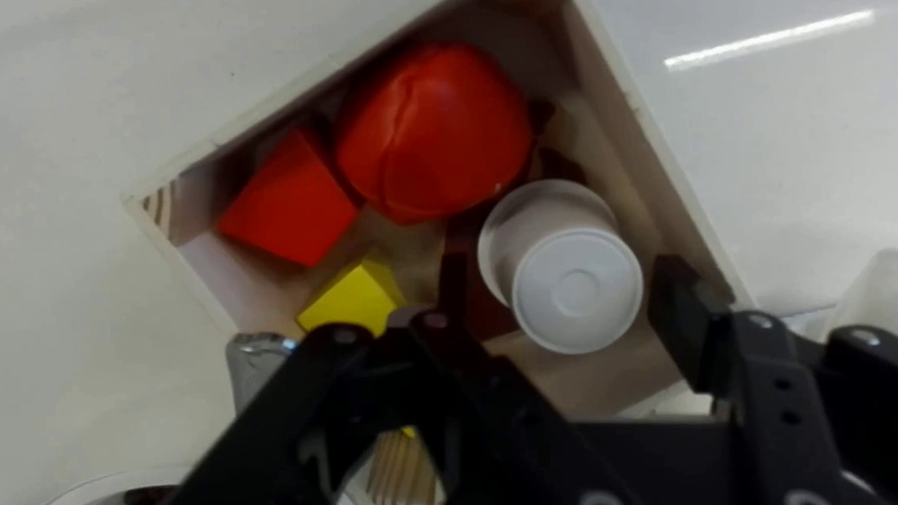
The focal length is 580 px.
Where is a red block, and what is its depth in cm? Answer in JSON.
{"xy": [292, 201], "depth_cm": 17.0}
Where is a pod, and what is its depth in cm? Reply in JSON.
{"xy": [575, 292], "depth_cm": 15.9}
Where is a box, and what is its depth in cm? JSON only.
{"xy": [647, 123], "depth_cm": 15.0}
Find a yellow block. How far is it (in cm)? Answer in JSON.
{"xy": [359, 295], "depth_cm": 18.9}
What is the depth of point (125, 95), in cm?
20.8
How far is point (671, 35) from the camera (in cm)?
20.1
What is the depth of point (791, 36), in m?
0.20
